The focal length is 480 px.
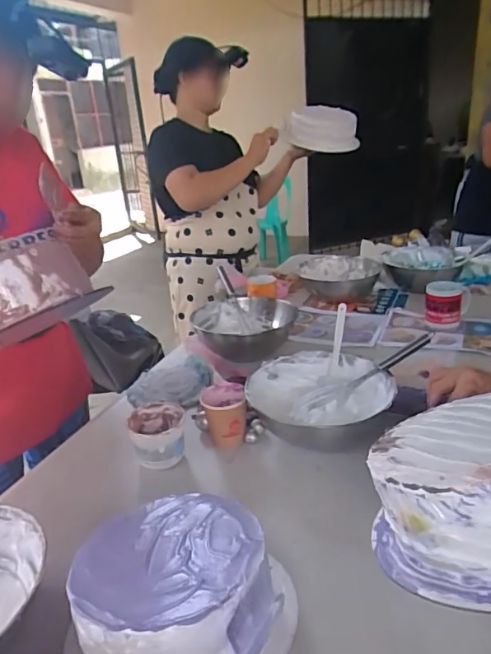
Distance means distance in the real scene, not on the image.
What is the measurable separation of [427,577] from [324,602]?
6.46 inches

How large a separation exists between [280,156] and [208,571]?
1.256 metres

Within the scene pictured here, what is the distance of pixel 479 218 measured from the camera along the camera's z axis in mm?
1980

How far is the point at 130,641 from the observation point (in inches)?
16.28

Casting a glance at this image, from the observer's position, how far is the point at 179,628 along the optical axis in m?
0.414

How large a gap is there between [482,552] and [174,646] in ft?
0.876

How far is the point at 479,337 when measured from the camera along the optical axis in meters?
1.045

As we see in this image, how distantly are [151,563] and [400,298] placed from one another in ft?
3.436

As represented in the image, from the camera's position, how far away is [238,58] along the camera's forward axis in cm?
136.8

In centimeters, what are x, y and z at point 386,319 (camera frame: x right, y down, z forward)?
(34.9, -1.9, 119.6)

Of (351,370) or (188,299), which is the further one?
(188,299)

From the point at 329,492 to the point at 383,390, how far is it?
21.7cm

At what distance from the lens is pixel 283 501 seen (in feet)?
2.223

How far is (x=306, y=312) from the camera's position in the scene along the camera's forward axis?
1.279 m

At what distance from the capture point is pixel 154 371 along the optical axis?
103.6cm

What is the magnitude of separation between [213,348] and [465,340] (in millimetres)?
541

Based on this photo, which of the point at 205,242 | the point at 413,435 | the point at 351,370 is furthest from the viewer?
the point at 205,242

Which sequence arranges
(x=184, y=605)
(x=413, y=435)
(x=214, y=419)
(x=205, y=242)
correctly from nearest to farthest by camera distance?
1. (x=184, y=605)
2. (x=413, y=435)
3. (x=214, y=419)
4. (x=205, y=242)

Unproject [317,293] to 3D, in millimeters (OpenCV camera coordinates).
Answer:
(194, -90, 1301)

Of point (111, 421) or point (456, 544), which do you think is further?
point (111, 421)

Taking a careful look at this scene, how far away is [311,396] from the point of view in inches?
31.90

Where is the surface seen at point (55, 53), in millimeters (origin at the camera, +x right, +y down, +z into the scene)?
(-277, -398, 705)

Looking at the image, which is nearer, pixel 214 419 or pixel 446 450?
pixel 446 450
